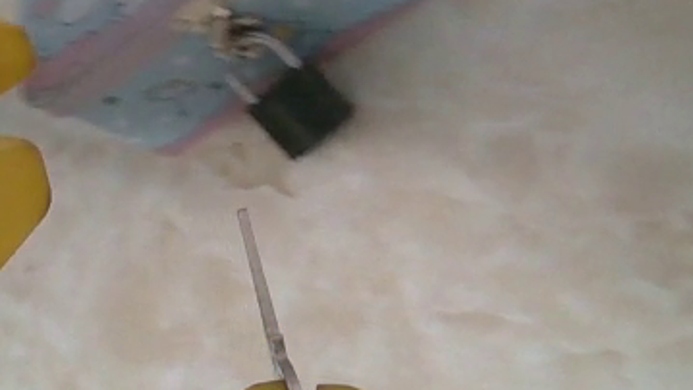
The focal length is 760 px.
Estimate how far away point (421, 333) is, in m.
0.250
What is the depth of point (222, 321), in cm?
30.2
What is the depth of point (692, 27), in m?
0.231
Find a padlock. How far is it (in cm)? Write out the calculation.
Pixel: (300, 112)
Edges: (251, 117), (308, 64)
Apparent size = √((308 − 251)² + (117 − 64)²) = 78 px
Actual size ≈ 3.0 cm
Depth = focal length × actual size / apparent size = 760 × 3.0 / 78 = 29.2 cm
